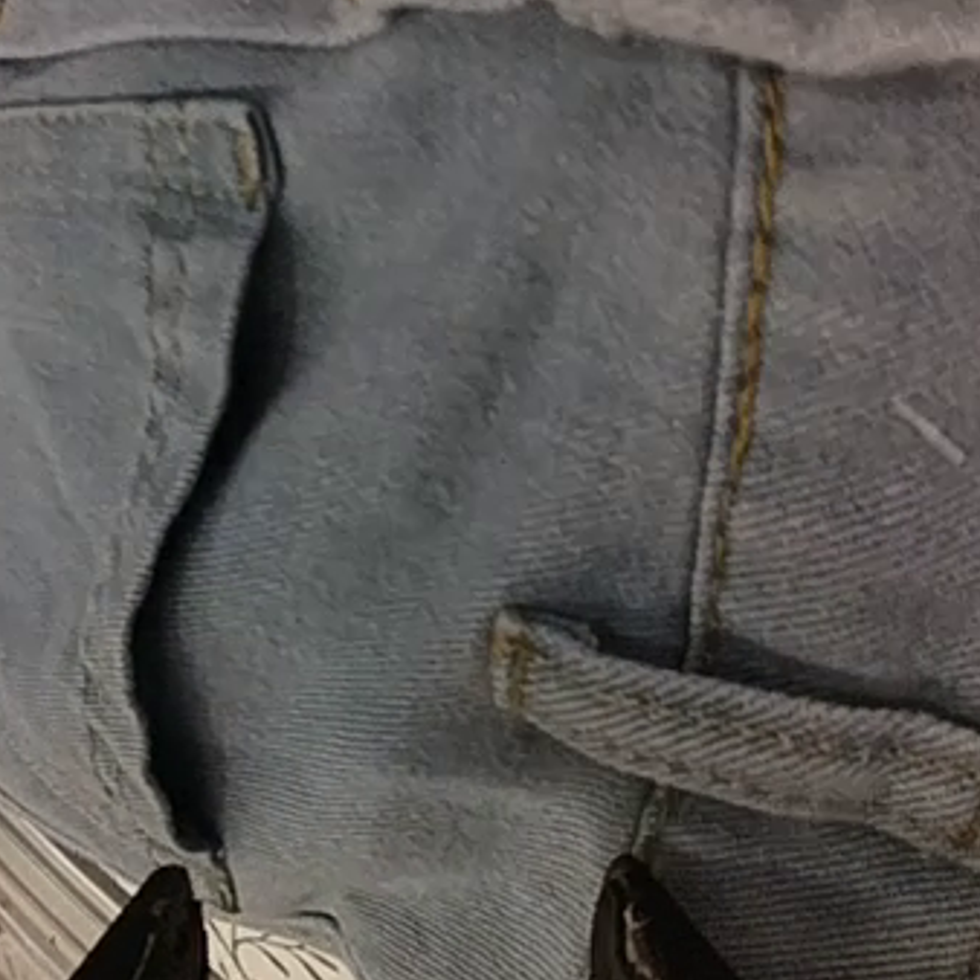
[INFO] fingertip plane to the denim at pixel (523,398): 0.022 meters
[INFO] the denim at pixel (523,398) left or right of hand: right
